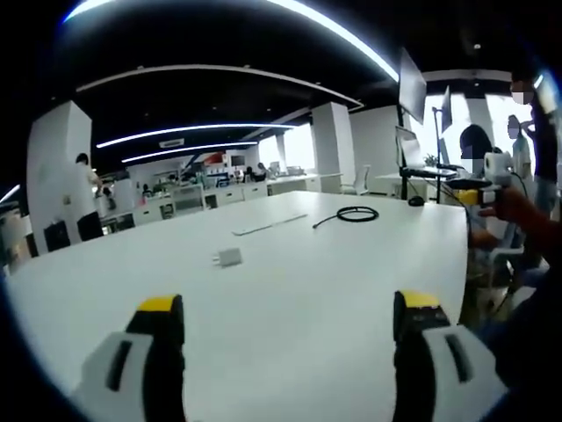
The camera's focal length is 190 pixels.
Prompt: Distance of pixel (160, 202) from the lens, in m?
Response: 2.003 m

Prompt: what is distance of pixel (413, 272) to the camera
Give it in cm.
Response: 25.7 cm

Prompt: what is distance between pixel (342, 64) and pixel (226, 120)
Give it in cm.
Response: 357.7 cm

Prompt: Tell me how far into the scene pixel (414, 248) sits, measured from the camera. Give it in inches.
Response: 13.3 in

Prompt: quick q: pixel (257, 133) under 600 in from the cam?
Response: Yes

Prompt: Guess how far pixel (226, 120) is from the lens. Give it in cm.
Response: 478.2 cm

